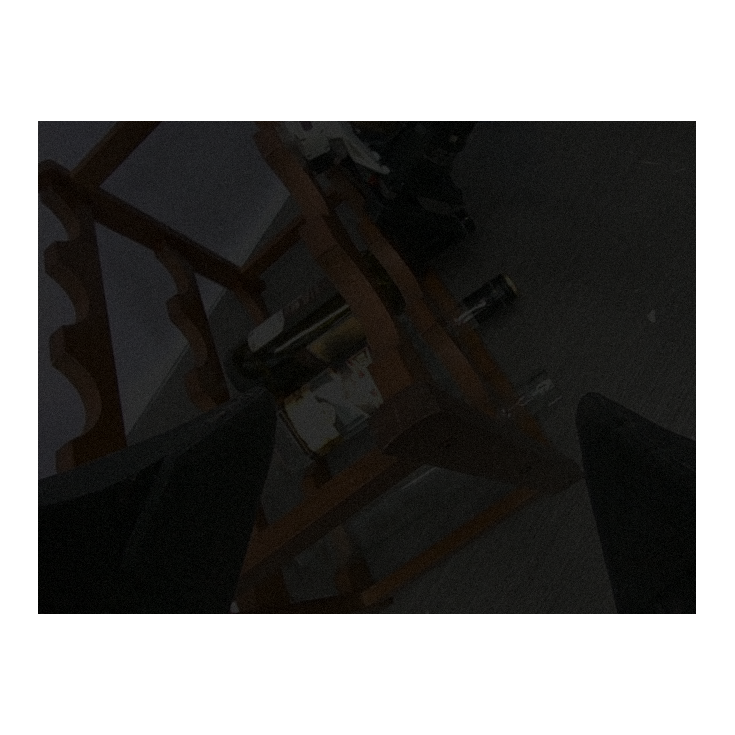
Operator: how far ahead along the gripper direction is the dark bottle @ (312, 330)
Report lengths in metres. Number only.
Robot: 0.24
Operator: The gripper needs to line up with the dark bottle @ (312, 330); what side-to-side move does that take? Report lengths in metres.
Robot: left 0.11
